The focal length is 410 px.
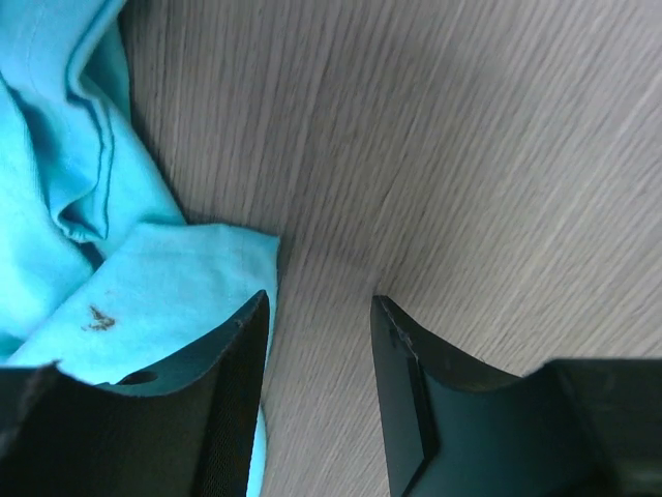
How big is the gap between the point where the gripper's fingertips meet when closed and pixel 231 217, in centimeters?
4.6

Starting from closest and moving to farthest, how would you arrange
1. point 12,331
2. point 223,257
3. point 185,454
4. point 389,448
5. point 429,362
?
1. point 185,454
2. point 429,362
3. point 389,448
4. point 223,257
5. point 12,331

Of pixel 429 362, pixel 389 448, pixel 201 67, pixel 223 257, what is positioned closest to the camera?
pixel 429 362

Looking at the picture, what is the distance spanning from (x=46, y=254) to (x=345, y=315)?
0.379ft

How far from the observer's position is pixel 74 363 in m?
0.164

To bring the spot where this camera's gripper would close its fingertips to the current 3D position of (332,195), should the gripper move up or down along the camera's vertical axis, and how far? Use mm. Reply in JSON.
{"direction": "up", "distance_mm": 37}

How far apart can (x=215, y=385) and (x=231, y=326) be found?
0.034 m

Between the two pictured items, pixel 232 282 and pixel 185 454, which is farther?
pixel 232 282

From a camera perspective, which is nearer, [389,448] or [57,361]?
[389,448]

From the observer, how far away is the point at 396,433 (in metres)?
0.094

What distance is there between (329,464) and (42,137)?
0.193 metres

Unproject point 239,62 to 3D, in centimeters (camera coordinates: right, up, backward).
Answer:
(-2.9, 5.8, -12.4)

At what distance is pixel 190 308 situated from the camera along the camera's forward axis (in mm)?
158

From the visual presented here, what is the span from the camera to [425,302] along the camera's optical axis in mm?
149

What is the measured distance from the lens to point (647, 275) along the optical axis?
0.125m

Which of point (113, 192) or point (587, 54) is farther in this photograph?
point (113, 192)

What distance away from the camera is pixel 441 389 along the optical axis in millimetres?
61

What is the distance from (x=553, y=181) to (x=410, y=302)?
6.3 centimetres

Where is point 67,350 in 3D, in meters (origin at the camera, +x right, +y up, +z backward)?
(-0.106, -0.040, -0.162)

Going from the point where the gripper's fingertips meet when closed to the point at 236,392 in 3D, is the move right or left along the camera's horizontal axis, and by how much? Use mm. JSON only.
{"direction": "left", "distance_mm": 17}

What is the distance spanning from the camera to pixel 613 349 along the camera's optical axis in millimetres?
139

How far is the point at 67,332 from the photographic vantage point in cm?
15.9

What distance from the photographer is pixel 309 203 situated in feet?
0.464

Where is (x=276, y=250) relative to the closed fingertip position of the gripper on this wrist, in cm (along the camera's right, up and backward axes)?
(-1.7, 1.8, -0.2)

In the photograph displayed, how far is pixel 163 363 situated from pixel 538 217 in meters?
0.112

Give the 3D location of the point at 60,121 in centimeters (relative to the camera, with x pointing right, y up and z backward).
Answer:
(-9.2, 4.4, -13.6)

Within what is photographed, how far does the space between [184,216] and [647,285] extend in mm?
161
